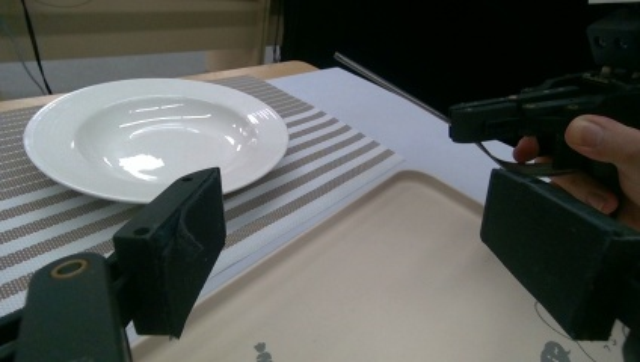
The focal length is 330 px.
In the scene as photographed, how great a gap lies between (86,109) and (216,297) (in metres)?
0.230

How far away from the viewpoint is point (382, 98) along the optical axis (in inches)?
21.85

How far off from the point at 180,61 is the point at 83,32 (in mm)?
1080

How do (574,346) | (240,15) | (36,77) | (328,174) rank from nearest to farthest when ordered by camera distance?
1. (574,346)
2. (328,174)
3. (36,77)
4. (240,15)

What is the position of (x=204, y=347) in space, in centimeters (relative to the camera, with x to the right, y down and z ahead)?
(-6.4, 9.3, 18.1)

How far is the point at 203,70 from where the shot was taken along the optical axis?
229.5cm

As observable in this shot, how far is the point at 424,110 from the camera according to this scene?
54.7cm

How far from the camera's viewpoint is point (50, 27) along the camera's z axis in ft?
3.736

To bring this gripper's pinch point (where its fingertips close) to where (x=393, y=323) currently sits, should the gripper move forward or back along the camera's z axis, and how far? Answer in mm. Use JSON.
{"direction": "forward", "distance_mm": 106}

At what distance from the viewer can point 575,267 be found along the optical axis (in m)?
0.071

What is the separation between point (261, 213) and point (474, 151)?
0.329m

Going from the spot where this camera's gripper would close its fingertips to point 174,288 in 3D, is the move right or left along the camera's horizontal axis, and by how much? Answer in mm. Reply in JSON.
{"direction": "left", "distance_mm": 41}

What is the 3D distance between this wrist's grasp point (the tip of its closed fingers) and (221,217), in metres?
0.043

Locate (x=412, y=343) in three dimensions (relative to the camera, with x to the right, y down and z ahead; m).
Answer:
(0.060, 0.104, 0.210)

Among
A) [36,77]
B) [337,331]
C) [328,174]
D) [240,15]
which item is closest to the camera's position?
[337,331]

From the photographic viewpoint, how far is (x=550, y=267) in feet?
0.254

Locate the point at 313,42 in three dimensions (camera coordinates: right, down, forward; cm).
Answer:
(-3.1, -62.5, 147.8)

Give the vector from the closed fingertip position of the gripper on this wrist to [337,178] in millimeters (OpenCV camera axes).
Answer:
(8, -5, 233)

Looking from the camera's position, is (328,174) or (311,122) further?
(311,122)

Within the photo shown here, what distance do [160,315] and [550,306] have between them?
89 millimetres

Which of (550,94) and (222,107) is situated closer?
(550,94)

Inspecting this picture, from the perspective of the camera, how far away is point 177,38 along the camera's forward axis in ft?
4.941

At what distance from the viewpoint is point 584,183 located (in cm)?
22.6

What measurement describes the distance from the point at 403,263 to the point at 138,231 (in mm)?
230

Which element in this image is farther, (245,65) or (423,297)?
(245,65)

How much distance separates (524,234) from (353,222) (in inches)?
8.12

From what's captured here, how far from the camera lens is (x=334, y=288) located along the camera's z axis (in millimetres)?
230
